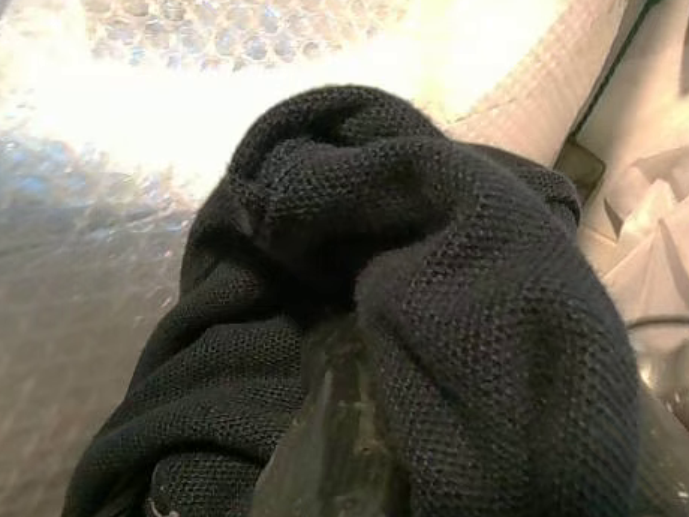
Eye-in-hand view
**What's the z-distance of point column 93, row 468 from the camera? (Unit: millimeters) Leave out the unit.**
108

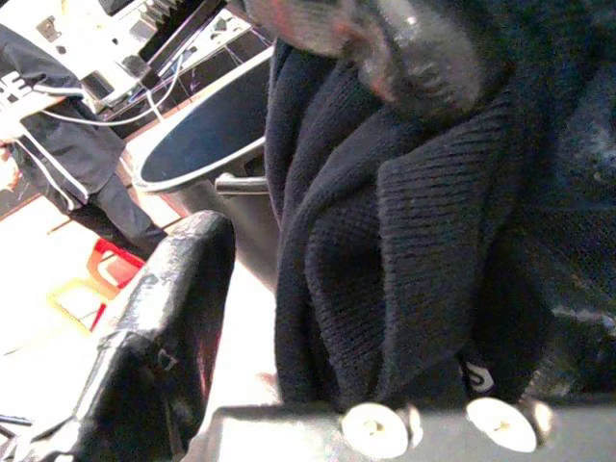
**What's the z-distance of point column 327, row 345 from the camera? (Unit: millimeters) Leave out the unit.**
74

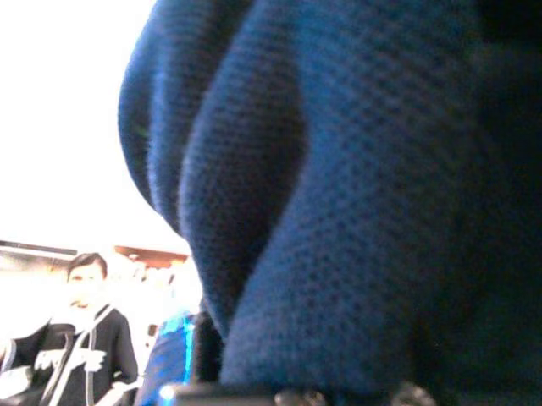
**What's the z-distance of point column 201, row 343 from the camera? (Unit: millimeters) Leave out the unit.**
65

